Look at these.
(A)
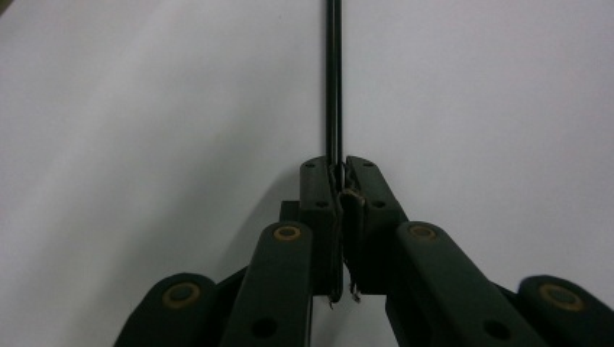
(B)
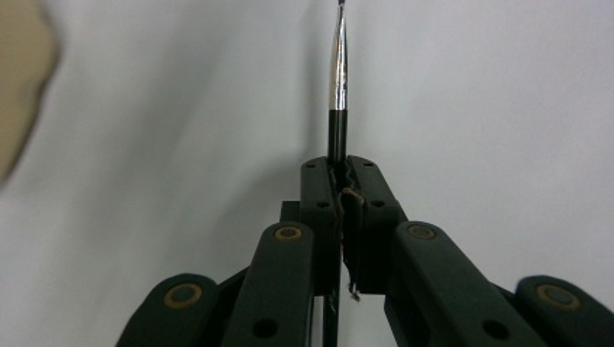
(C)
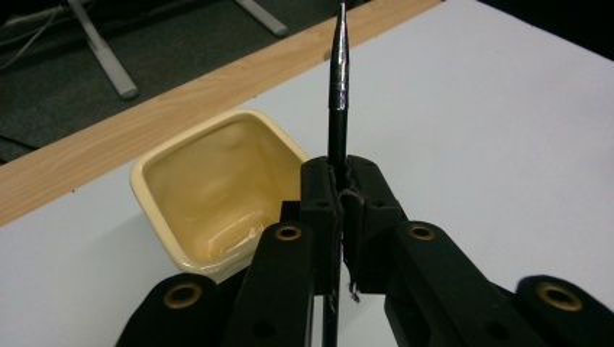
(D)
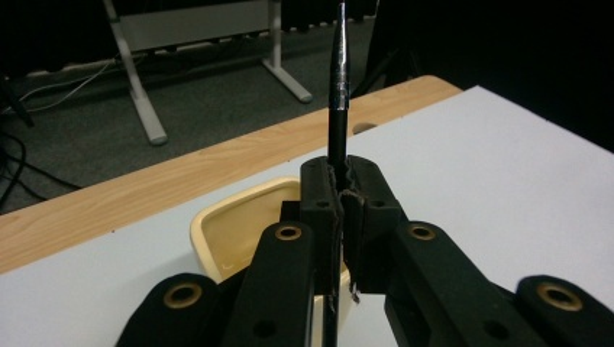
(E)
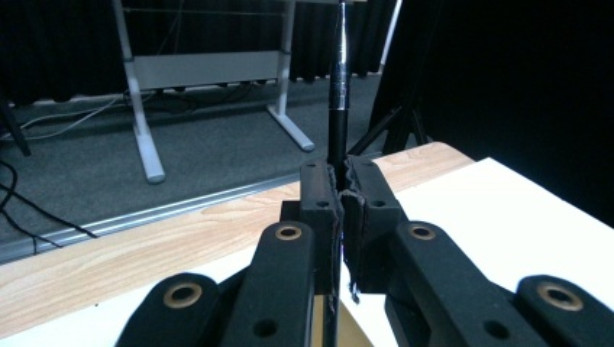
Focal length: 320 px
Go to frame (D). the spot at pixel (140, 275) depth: 0.270 m
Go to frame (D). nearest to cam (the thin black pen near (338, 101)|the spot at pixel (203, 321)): the spot at pixel (203, 321)
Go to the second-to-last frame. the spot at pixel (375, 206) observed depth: 0.081 m
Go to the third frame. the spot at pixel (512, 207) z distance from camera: 0.281 m
